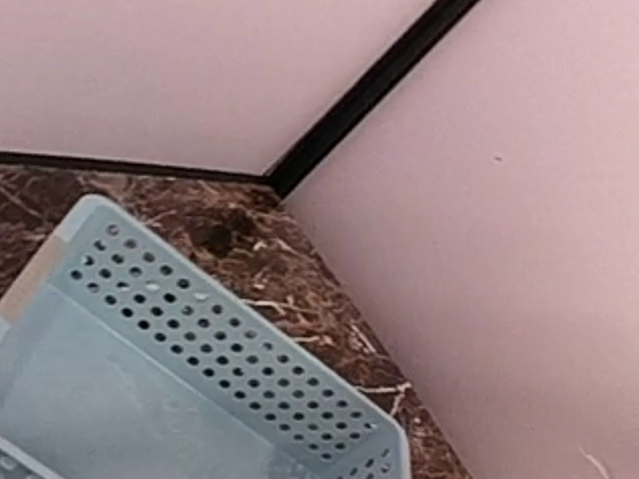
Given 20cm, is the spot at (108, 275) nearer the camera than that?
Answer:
no
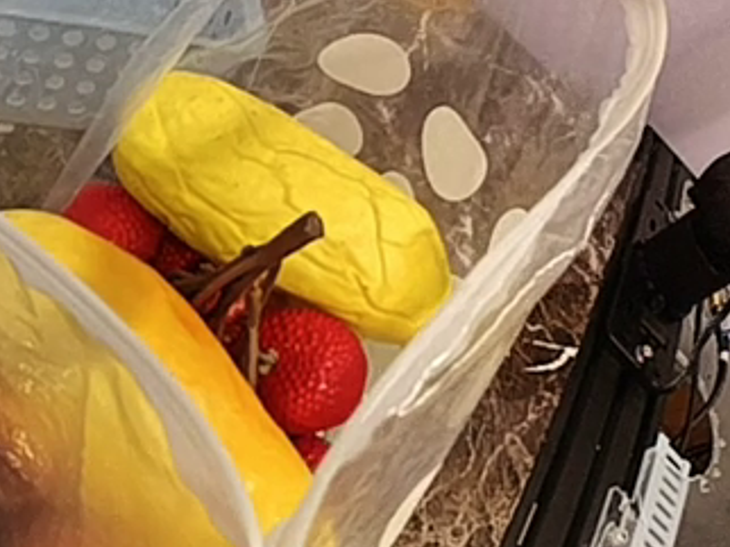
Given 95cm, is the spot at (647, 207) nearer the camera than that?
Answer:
yes
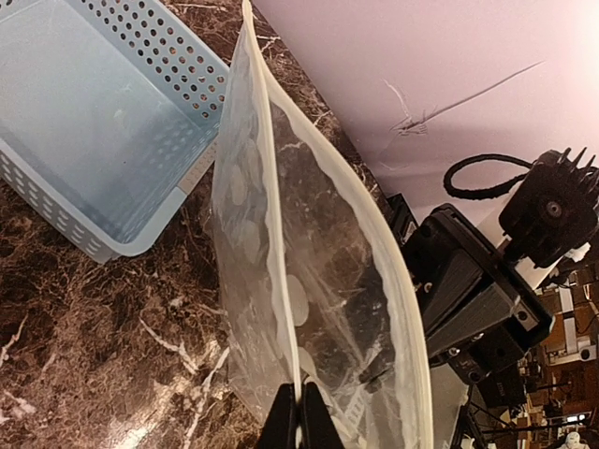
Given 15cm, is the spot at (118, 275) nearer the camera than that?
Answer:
no
